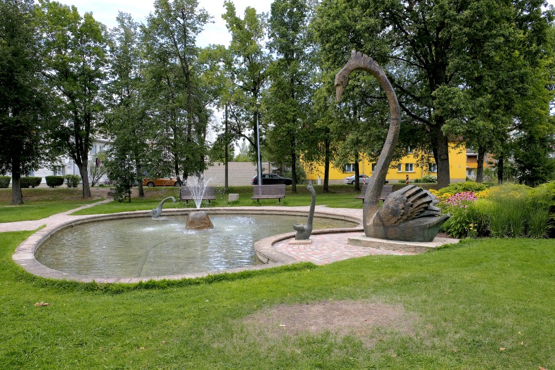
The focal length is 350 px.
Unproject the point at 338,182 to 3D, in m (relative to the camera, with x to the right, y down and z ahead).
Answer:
(7.72, -0.35, 44.19)

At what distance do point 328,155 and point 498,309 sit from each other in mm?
23845

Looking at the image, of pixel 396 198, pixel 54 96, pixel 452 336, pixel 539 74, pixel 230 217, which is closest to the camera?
pixel 452 336

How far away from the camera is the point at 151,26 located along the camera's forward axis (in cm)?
2144

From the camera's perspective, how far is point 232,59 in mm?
25047

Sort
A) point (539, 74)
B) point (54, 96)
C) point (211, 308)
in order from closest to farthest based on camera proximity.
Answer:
point (211, 308) < point (539, 74) < point (54, 96)

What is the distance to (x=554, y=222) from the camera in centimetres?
719

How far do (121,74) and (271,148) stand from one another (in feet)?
39.5

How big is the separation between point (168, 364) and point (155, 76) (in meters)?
22.0

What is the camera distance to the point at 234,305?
3783 mm

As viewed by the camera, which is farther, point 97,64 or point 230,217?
point 97,64

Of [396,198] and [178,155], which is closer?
[396,198]

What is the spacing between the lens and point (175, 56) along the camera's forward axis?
22.4m

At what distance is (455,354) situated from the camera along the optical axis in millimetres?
2785

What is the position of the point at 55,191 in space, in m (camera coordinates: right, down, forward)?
(-16.12, 0.48, 25.50)

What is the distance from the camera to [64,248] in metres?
8.06

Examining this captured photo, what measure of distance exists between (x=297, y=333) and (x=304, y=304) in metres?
0.67

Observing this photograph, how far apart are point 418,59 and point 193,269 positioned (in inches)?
614

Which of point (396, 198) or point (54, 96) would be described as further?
point (54, 96)

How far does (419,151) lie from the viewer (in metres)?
23.8

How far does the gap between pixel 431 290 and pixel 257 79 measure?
23.3 meters

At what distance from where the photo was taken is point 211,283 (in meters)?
4.75

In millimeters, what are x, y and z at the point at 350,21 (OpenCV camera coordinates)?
(3238, -7263, 15562)
